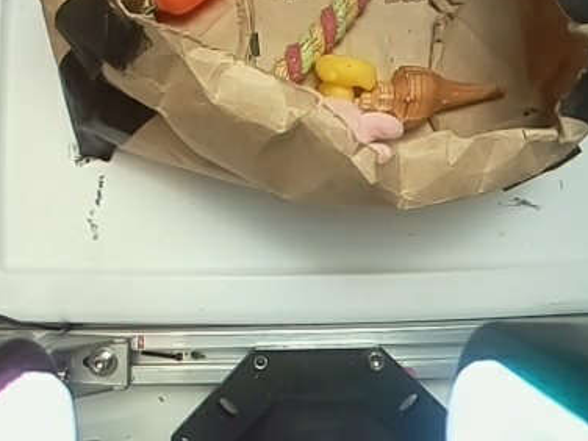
Operator: How far away from the viewer does the spot at pixel (473, 89) sit, in centimetres?
Robot: About 29.3 cm.
Operator: How far away from the viewer does the spot at pixel (374, 163) sit, in centimetres?
Robot: About 17.2 cm.
Operator: How far away from the viewer does the spot at pixel (584, 82) sit, in centimetres?
Robot: About 18.1 cm.
Operator: How far away from the viewer does the spot at pixel (268, 216) sit, in centimetres?
Robot: About 29.4 cm.
Operator: How far away from the viewer does the spot at pixel (571, 119) sit, in centimetres?
Robot: About 17.9 cm.
Operator: How far away from the viewer does the spot at pixel (380, 240) sit, in centimetres?
Robot: About 29.8 cm.
Operator: How far into the scene is the spot at pixel (443, 363), counting from the camera, in centimetres?
Robot: About 30.1 cm.
Operator: Please give distance of the spot at pixel (584, 82) from the spot at pixel (473, 89). Give it in centimetres.
Robot: About 11.5 cm.
